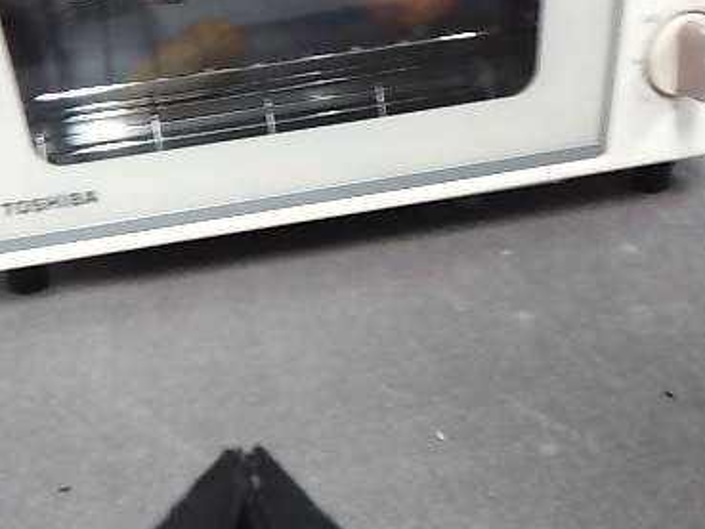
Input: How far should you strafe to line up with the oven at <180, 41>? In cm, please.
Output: 2.7 to the left
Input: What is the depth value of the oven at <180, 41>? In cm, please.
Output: 35.4
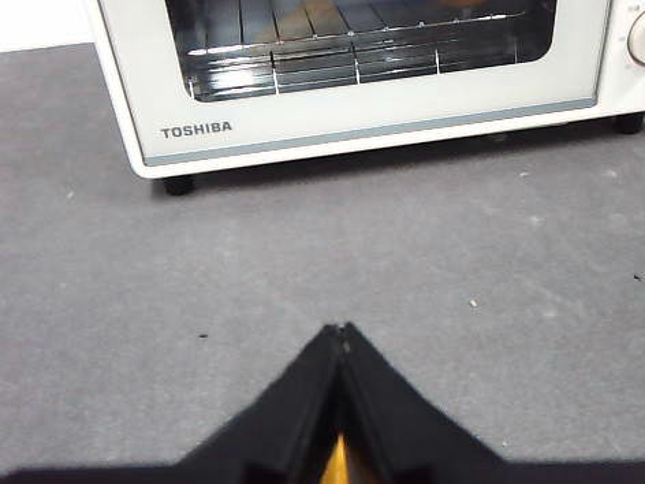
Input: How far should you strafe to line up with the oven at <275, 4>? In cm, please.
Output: 3.6 to the left
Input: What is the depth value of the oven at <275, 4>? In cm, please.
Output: 34.5
